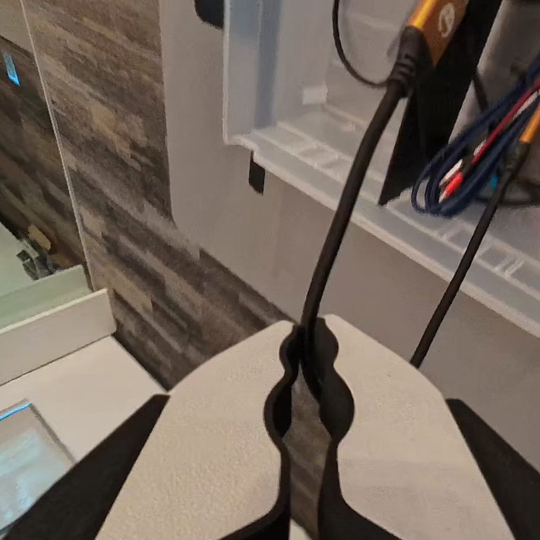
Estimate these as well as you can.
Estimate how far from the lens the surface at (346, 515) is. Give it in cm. 6.3 centimetres.
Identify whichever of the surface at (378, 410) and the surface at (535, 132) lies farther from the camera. Probably the surface at (535, 132).
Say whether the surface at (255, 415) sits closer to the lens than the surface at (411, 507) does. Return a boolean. false
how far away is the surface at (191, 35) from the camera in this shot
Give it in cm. It's about 53.6 centimetres away.
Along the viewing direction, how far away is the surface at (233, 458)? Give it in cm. The camera is 7.6 centimetres from the surface at (233, 458).
